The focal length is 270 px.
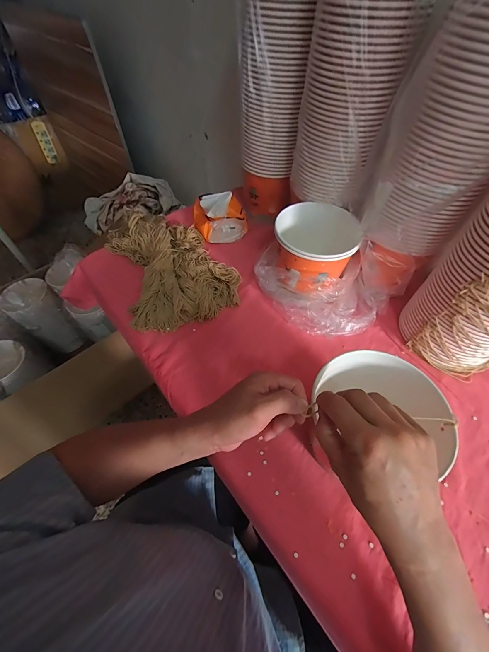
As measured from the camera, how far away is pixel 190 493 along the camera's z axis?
57.0 centimetres

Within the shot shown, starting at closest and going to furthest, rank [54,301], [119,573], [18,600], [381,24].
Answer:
1. [18,600]
2. [119,573]
3. [381,24]
4. [54,301]

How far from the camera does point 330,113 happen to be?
0.45 m

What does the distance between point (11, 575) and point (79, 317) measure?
889 millimetres

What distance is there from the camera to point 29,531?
24.4cm

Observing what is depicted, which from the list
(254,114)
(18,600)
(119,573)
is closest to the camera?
(18,600)

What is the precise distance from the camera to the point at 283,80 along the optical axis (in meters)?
0.50

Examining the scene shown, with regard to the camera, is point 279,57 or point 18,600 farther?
point 279,57

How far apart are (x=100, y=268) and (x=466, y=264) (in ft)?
2.40

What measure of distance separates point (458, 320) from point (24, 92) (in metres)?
2.65

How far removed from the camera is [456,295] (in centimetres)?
41.1

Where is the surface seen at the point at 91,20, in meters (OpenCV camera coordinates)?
(-0.590, -1.183, 1.052)

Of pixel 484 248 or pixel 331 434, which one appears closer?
pixel 331 434

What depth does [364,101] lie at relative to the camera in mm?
418

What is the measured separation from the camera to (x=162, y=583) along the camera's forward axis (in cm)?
27.6

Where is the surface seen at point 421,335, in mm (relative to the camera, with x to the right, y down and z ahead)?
(318, 18, 490)

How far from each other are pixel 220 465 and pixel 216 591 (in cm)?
13.6

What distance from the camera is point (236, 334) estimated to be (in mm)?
546

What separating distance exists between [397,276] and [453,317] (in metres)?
0.12

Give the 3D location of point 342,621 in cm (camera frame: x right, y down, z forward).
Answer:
(11.9, 35.9, 33.0)

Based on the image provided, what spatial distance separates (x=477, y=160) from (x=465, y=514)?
468mm

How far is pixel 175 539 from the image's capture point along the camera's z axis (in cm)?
34.1

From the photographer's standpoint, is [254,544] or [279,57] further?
[254,544]
